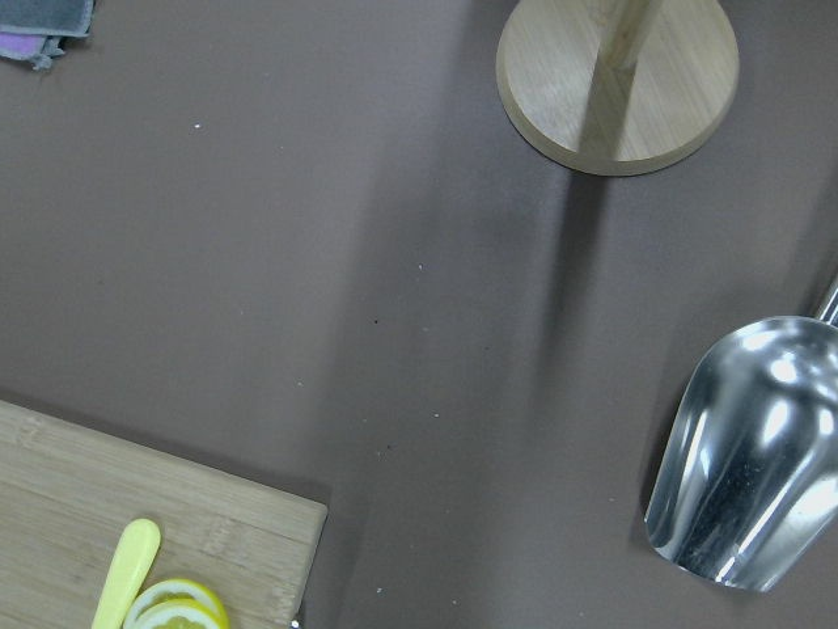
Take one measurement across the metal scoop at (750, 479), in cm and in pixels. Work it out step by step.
Actual size ≈ 14.8 cm
Edge pixels: (720, 582), (799, 318)
Apparent size = sqrt((799 - 720)^2 + (582 - 318)^2) = 276 px
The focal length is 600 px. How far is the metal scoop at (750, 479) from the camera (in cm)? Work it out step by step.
Distance = focal length * actual size / apparent size = 600 * 14.8 / 276 = 32.2 cm
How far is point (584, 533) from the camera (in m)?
0.343
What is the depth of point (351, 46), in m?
0.417
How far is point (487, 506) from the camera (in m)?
0.350
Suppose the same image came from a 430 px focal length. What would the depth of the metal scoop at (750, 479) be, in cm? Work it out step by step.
Distance = focal length * actual size / apparent size = 430 * 14.8 / 276 = 23.1 cm
